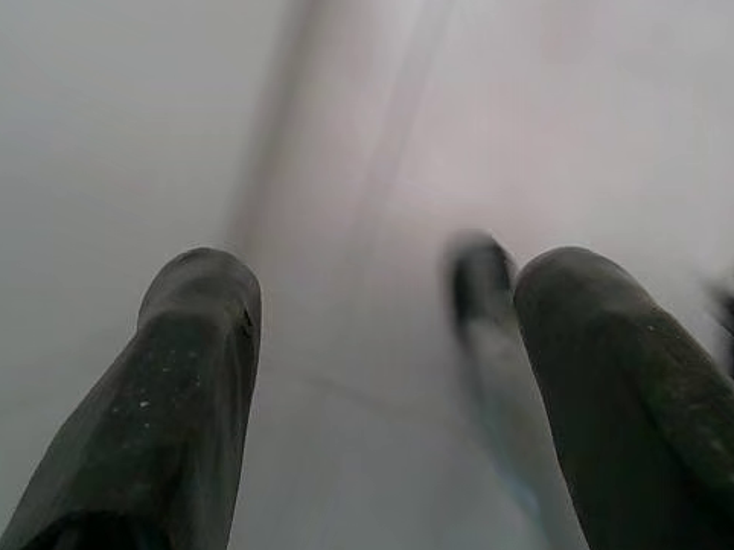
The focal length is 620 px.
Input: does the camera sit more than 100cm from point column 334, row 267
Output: no
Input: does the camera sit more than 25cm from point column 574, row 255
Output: no
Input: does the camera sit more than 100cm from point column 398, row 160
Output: no
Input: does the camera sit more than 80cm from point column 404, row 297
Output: no
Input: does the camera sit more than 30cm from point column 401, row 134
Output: yes
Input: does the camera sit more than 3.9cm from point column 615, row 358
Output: yes
